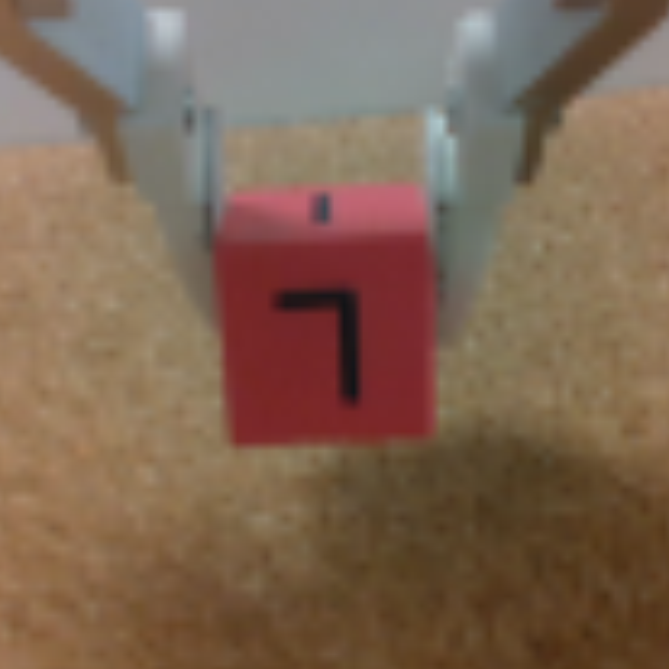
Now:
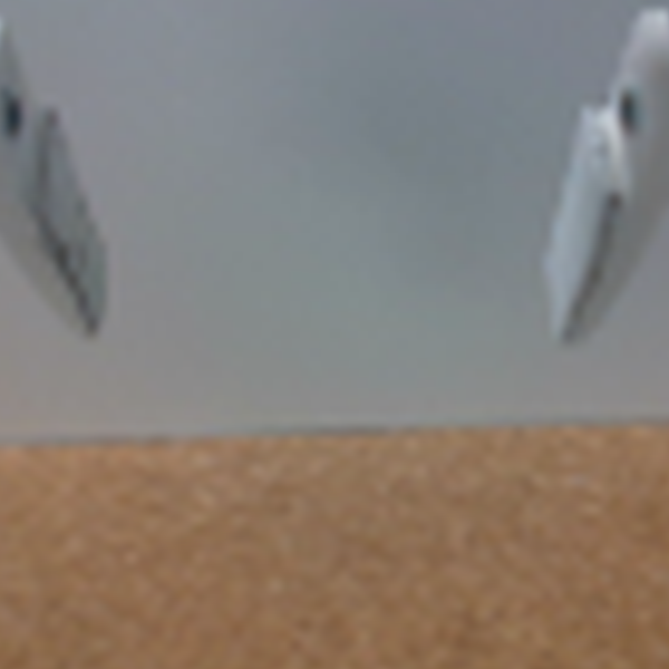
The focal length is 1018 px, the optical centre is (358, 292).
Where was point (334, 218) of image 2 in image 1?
out of view
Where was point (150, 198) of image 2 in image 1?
out of view
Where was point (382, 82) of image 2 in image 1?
out of view
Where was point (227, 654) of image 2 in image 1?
out of view
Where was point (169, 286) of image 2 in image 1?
out of view
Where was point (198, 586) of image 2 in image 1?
out of view
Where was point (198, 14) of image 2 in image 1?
out of view
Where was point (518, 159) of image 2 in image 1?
out of view
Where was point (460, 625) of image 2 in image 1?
out of view
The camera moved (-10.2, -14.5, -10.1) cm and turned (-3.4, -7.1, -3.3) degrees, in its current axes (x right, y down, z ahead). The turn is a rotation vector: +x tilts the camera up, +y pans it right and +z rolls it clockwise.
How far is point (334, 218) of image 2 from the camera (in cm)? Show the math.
Match in image 1: out of view, so can't triangulate
Depth by eye ≈ 42.1 cm
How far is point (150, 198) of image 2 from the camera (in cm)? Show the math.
Match in image 1: out of view, so can't triangulate
Depth by eye ≈ 42.3 cm
